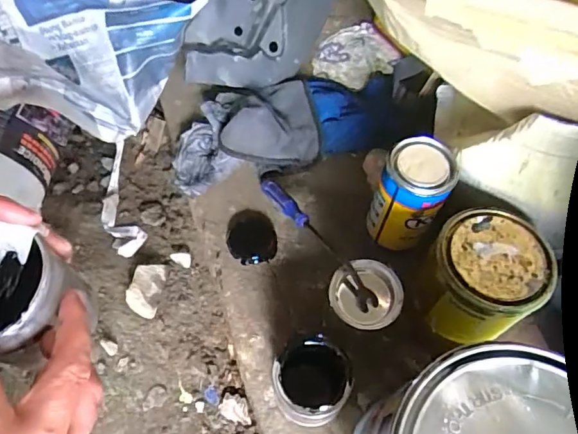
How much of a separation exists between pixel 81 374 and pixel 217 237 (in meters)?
0.34

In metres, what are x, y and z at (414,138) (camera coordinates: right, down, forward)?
(0.129, -0.080, 0.489)

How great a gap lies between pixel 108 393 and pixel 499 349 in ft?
1.44

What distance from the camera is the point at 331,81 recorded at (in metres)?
0.70

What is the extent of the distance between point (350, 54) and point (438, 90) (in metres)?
0.21

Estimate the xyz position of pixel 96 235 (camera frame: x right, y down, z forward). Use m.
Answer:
(-0.265, 0.025, 0.657)

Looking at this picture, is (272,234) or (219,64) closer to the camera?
(272,234)

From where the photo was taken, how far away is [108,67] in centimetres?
63.4

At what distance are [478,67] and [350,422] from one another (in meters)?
0.36

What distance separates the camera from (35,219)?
29.2cm

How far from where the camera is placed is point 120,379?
561 millimetres

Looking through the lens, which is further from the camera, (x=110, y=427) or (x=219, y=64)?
(x=219, y=64)

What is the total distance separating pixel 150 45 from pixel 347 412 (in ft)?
1.65

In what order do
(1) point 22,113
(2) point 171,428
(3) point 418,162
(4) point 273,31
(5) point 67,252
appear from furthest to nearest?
(4) point 273,31 → (1) point 22,113 → (2) point 171,428 → (3) point 418,162 → (5) point 67,252

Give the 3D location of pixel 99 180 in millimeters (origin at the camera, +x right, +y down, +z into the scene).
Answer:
(-276, -54, 697)

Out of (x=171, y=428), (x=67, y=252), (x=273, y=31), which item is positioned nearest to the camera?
(x=67, y=252)

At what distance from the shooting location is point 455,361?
1.018ft

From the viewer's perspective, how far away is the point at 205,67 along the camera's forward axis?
2.104 feet

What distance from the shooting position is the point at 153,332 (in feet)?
1.94

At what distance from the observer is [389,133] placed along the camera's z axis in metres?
0.62

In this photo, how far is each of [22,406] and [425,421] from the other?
22.6 centimetres

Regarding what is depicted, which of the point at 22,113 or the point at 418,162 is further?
the point at 22,113

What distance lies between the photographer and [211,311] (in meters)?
0.59
